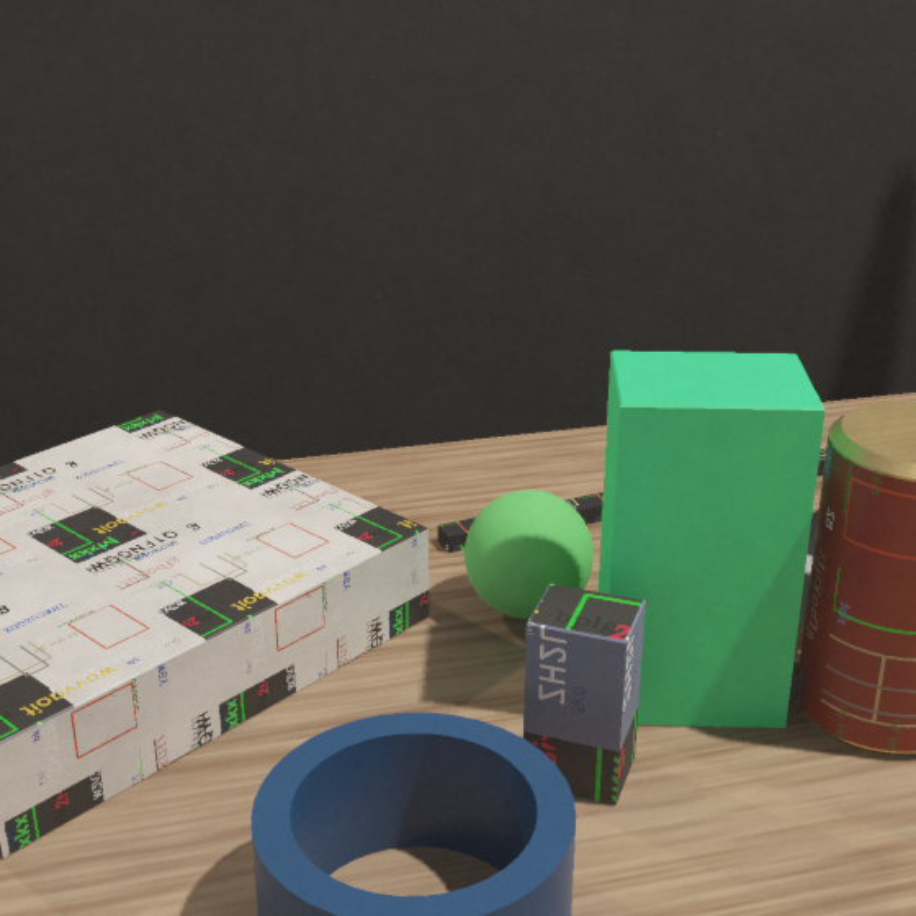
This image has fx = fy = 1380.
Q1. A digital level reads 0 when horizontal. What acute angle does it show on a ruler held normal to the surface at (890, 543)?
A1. 0 deg

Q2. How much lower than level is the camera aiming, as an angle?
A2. 25 deg

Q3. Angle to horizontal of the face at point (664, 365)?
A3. 0 deg

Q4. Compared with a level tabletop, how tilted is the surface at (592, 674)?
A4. 90 deg

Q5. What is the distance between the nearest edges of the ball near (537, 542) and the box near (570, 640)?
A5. 67 mm

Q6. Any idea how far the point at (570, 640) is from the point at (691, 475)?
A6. 75 mm

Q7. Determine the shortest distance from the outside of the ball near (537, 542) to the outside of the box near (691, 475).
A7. 14 mm

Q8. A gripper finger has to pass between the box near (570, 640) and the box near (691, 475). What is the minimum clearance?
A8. 17 mm

